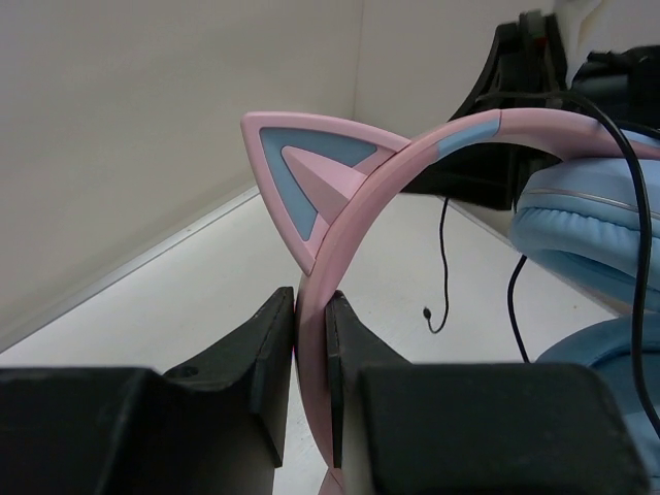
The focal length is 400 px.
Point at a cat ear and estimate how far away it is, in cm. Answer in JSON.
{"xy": [310, 160], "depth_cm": 13.0}
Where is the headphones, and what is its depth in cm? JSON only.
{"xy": [328, 172], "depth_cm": 13.0}
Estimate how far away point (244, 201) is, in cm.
77.6
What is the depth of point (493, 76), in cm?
23.0
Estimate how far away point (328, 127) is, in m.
0.129
